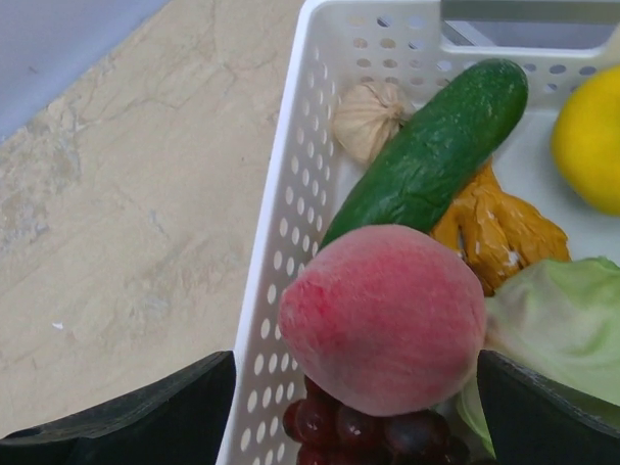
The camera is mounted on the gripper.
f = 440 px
Operator: I'd like the distance from the camera to pixel (436, 386). Tell me briefly.
Robot: 0.147 meters from the camera.
Operator: From the camera, how far is pixel (163, 286)? Tell me briefly.
Robot: 0.286 meters from the camera.
Operator: How far would I have to move to get from pixel (482, 89) to pixel (163, 286) in a straight line? Tell me briefly.
Robot: Around 0.216 meters.
Operator: Tell me the distance from the viewpoint to pixel (482, 89). Tell me briefly.
Robot: Estimated at 0.208 meters.
Operator: Is pixel (212, 294) at a shallower depth than pixel (597, 322)? Reply YES or NO.
Robot: NO
